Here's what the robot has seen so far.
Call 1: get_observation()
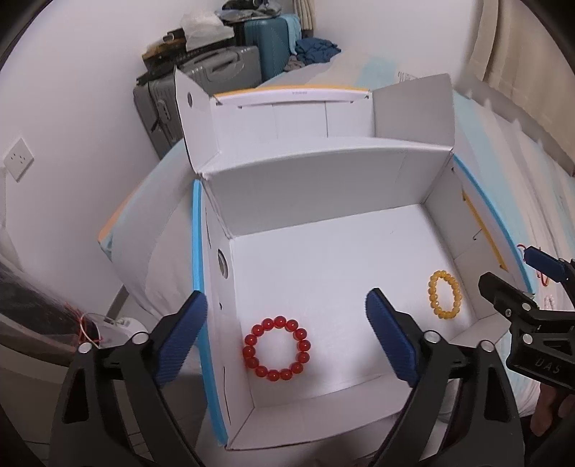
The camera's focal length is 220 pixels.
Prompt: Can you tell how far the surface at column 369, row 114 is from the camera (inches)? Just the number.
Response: 16.1

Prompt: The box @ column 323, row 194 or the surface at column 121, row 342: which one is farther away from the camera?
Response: surface at column 121, row 342

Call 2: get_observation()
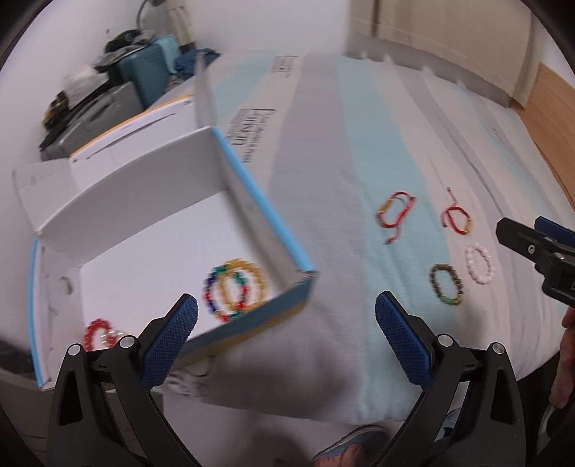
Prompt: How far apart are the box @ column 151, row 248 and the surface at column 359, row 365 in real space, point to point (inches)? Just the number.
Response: 12.8

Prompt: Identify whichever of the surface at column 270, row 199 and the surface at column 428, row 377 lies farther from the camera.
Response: surface at column 270, row 199

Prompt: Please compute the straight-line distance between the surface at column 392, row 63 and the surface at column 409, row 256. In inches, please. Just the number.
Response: 46.2

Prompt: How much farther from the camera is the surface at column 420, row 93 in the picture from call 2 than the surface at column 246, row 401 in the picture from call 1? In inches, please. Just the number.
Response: 18.8

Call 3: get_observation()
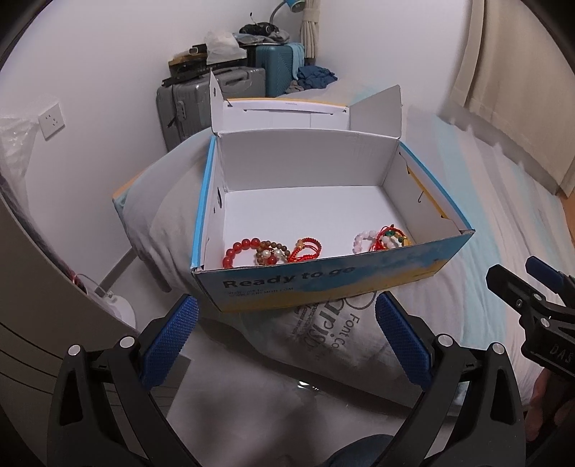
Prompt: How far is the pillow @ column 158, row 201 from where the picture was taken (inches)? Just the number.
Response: 15.0

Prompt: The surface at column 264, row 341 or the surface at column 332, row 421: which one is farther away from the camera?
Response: surface at column 332, row 421

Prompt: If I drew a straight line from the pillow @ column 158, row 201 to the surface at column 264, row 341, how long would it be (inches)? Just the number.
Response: 13.2

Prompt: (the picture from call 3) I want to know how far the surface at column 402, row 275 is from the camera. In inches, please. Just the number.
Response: 10.4

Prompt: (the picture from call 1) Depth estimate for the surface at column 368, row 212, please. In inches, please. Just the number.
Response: 12.5

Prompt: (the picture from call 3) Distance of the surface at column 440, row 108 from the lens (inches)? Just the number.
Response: 36.2

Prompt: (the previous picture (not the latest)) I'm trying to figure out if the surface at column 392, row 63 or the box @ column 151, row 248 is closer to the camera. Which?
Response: box @ column 151, row 248

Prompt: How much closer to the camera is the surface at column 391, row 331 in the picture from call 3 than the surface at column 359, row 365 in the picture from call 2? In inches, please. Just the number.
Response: 4.9

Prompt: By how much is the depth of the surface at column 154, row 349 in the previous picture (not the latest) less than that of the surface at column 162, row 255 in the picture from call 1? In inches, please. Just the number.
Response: 9.0

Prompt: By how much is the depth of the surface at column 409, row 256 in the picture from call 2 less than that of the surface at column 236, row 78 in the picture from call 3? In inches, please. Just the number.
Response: 16.5

